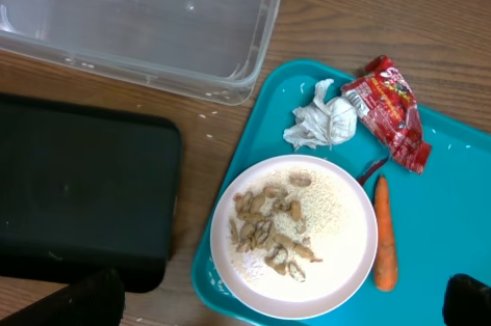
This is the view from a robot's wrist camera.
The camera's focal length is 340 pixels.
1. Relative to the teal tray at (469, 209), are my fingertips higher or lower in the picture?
In the picture, the fingertips appear lower than the teal tray at (469, 209).
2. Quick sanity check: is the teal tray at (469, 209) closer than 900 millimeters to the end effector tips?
Yes.
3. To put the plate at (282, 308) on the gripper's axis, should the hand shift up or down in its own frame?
For pointing at the plate at (282, 308), the required vertical shift in the tool frame is down.
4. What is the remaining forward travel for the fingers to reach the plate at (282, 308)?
It's 0.204 meters.
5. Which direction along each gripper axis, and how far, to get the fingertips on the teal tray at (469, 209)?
Shift 0.222 meters right, 0.150 meters down and 0.271 meters forward.
